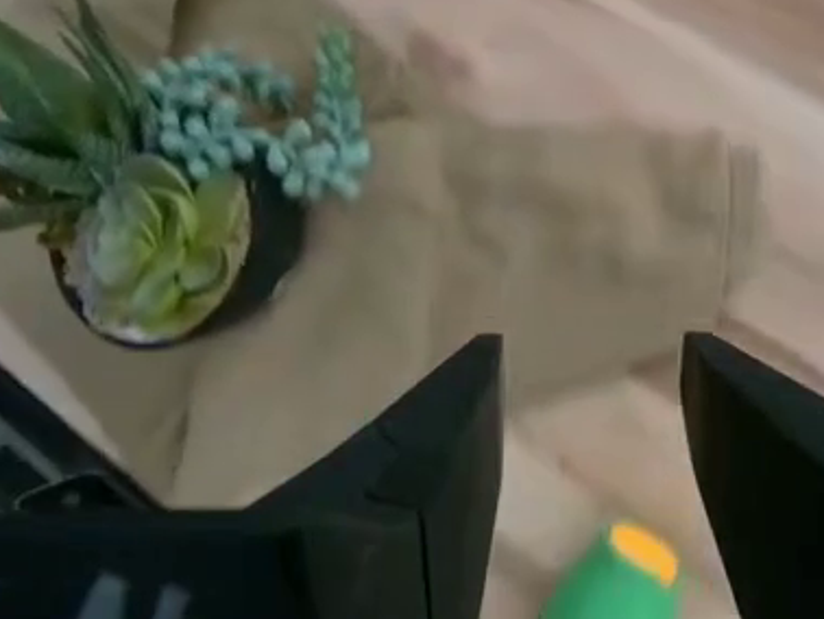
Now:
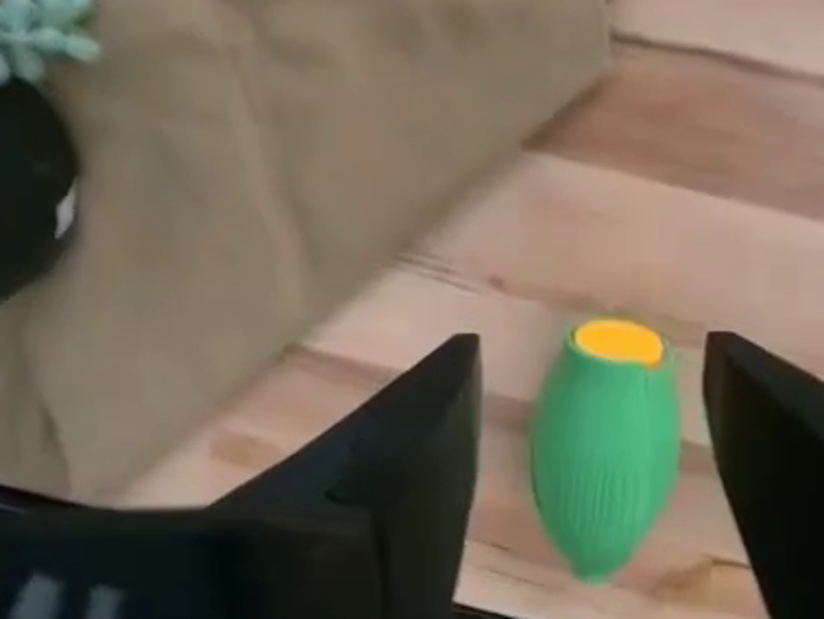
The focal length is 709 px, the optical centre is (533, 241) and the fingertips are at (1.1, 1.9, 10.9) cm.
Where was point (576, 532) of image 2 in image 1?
out of view
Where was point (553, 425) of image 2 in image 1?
[569, 597]
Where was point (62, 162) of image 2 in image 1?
[293, 255]
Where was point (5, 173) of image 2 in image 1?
[265, 252]
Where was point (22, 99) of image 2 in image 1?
[292, 207]
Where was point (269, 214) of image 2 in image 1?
[414, 343]
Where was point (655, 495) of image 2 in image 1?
out of view
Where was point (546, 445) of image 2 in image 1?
[557, 612]
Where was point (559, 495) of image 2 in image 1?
out of view
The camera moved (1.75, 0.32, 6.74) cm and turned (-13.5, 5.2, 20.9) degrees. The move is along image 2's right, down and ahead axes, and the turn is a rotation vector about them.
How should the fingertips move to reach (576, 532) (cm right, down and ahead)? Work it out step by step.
In image 1: out of view, so can't triangulate
Depth ≈ 21.7 cm
Right of the camera = (x - centre x) × depth / focal length = (576 - 533) × 21.7 / 709 = 1.3 cm
Down from the camera = (y - centre y) × depth / focal length = (532 - 241) × 21.7 / 709 = 8.9 cm
From the fingertips = (right, down, depth) - fingertips = (1.3, 8.9, 21.7) - (1.1, 1.9, 10.9) = (0.2, 7.0, 10.8) cm
Between the fingers? no
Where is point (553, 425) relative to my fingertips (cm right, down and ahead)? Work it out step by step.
In image 1: (569, 597)
Lens distortion: small, but the point shifts too little to triangulate reliably
Depth ≈ 21.9 cm
Right of the camera = (x - centre x) × depth / focal length = (553 - 533) × 21.9 / 709 = 0.6 cm
Down from the camera = (y - centre y) × depth / focal length = (425 - 241) × 21.9 / 709 = 5.7 cm
From the fingertips = (right, down, depth) - fingertips = (0.6, 5.7, 21.9) - (1.1, 1.9, 10.9) = (-0.5, 3.8, 11.0) cm
Between the fingers? no
